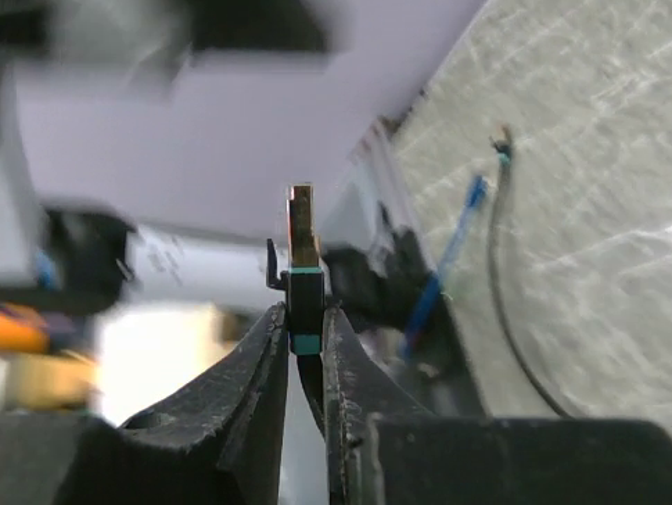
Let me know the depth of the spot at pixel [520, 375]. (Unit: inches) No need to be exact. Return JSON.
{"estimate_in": 20}
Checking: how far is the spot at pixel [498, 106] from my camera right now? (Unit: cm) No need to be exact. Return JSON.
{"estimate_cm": 59}
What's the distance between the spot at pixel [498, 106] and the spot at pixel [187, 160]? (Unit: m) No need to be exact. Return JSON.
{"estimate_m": 0.45}
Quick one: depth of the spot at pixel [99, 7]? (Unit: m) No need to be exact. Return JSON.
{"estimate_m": 0.14}
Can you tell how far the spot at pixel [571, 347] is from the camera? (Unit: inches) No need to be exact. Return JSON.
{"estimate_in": 19}
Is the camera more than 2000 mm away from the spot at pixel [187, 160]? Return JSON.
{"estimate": false}
